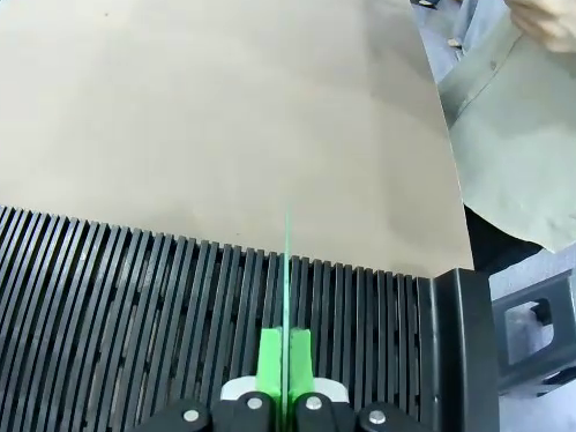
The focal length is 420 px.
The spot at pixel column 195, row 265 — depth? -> 27.4 cm
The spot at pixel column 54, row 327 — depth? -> 22.8 cm
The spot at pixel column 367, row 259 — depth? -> 32.0 cm
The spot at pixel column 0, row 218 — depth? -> 25.4 cm
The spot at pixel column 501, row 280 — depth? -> 139.2 cm
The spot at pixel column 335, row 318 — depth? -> 26.9 cm
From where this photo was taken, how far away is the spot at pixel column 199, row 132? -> 35.5 cm
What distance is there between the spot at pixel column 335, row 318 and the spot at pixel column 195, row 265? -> 10.1 cm
